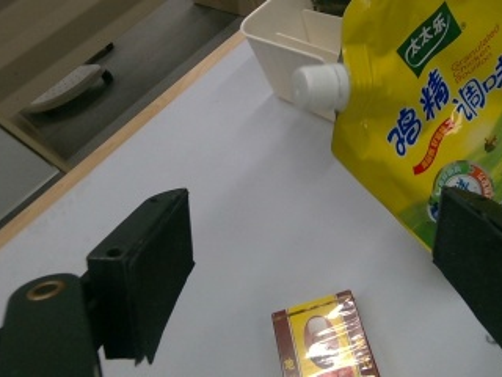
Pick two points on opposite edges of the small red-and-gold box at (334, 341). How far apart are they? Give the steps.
True size ≈ 5.8 cm
Edge pixels: (279, 358), (365, 332)
Size in the image = √((365 − 279)² + (358 − 332)²) = 90 px
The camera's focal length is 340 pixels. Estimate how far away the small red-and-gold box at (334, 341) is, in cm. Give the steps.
Depth = focal length × true size ÷ size in the image = 340 × 5.8 ÷ 90 = 21.9 cm
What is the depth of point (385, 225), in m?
0.278
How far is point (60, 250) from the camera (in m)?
0.359
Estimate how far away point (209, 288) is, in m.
0.290
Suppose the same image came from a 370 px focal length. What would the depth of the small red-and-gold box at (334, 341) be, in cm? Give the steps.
Depth = focal length × true size ÷ size in the image = 370 × 5.8 ÷ 90 = 23.8 cm
